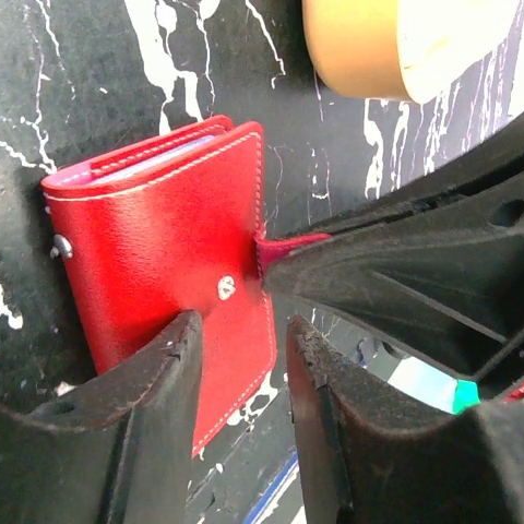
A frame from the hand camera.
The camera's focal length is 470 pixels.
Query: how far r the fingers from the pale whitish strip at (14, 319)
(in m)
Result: About 0.065 m.
